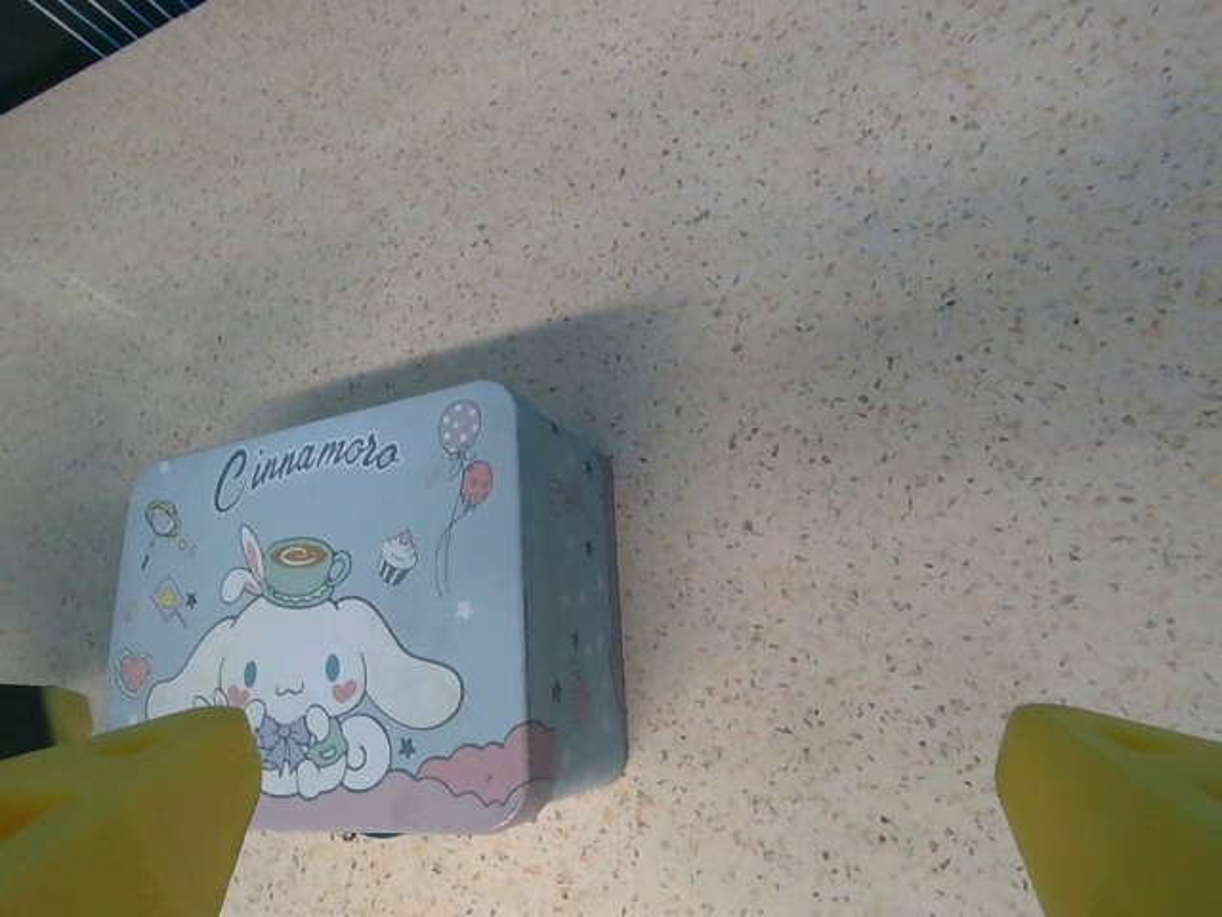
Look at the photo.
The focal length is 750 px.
* **the pale blue cartoon-printed tin box at x=384, y=581 width across:** 127 millimetres
* **the pale blue cartoon-printed tin box at x=384, y=581 long side:** 183 millimetres
* **depth reading for the pale blue cartoon-printed tin box at x=384, y=581:** 226 millimetres
